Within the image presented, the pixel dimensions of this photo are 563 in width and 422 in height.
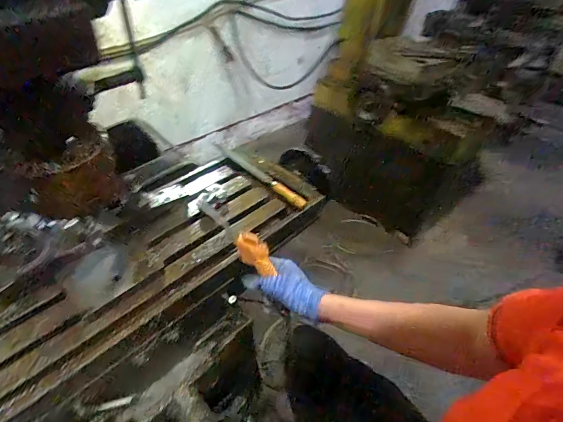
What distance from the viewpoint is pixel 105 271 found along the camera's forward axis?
520mm

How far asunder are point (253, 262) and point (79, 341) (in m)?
0.262

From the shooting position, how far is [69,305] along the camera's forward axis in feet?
1.592

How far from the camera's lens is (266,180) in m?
0.738

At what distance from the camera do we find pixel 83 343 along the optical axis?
1.538 feet

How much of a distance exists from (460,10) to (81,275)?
0.573 meters

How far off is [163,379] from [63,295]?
225mm

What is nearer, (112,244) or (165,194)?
(112,244)

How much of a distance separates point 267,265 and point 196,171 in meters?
0.312

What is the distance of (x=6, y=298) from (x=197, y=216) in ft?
1.001

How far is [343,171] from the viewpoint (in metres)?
0.835

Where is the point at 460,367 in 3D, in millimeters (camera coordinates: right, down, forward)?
(214, 191, 465)

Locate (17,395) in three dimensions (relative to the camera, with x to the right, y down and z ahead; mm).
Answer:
(-320, 224, 407)

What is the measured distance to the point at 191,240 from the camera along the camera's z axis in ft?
1.985

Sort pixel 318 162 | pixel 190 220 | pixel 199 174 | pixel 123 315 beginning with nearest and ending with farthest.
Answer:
pixel 123 315
pixel 190 220
pixel 199 174
pixel 318 162

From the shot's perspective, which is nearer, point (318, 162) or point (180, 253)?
point (180, 253)

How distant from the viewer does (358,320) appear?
509 millimetres

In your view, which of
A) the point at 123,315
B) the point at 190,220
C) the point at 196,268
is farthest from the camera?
the point at 190,220

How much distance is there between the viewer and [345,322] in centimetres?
51.4

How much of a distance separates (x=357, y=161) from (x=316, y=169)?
0.093 metres

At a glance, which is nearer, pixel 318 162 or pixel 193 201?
pixel 193 201

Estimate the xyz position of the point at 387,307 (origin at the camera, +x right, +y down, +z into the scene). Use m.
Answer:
(0.142, 0.131, 0.509)

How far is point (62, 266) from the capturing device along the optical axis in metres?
0.499
